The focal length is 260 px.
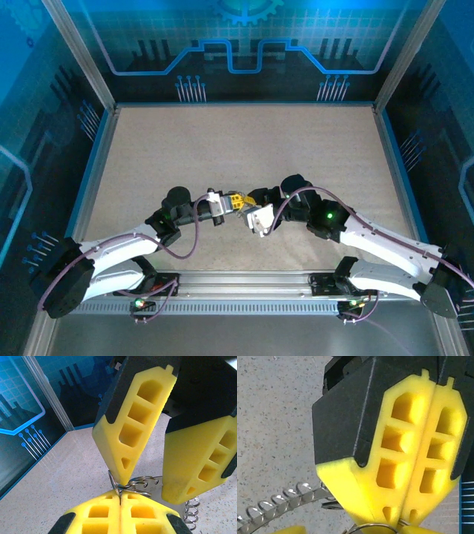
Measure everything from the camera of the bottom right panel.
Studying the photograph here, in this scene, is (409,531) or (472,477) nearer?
(409,531)

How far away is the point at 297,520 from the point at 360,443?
0.25m

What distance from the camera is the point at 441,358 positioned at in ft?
0.31

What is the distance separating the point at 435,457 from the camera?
0.347ft

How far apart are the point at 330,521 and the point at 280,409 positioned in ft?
0.52

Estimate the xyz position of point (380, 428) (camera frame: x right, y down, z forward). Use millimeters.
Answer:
(8, -5, 85)

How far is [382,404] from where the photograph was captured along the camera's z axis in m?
0.08

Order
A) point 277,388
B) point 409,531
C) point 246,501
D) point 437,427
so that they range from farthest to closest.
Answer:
1. point 277,388
2. point 246,501
3. point 437,427
4. point 409,531

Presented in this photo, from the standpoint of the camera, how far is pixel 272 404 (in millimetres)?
310

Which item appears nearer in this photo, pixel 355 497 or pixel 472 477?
pixel 355 497

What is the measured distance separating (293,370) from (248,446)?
12.6 centimetres

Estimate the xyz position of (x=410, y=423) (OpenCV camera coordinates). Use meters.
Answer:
(0.019, -0.008, 0.092)

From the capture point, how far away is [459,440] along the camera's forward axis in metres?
0.10

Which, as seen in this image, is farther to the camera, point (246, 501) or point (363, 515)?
point (246, 501)

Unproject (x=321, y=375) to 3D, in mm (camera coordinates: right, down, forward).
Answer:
(-50, -103, 382)

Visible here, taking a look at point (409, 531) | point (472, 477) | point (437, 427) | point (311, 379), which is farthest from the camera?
point (472, 477)

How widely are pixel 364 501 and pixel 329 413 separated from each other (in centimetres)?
3.7

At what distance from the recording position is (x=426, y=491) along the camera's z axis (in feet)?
0.34

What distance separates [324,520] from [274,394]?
17.0 cm

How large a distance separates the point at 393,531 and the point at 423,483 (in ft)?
0.08

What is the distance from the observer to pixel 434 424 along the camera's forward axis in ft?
0.32

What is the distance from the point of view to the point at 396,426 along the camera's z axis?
0.289 ft

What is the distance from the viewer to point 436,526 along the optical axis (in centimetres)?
55.4
